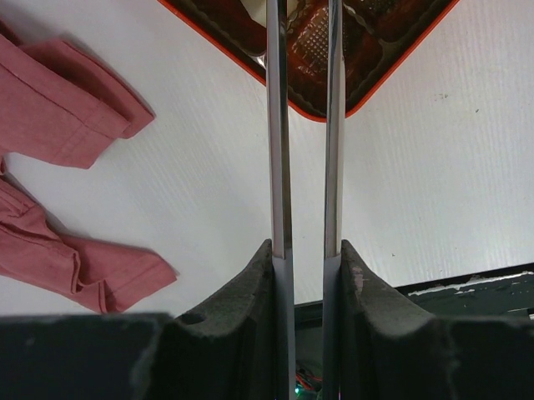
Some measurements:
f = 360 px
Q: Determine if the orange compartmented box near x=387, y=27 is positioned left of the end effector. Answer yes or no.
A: No
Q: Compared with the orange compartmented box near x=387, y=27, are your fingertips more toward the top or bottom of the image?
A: Bottom
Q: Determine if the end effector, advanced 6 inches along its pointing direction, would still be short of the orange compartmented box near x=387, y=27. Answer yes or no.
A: No
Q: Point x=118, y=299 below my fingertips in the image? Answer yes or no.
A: Yes
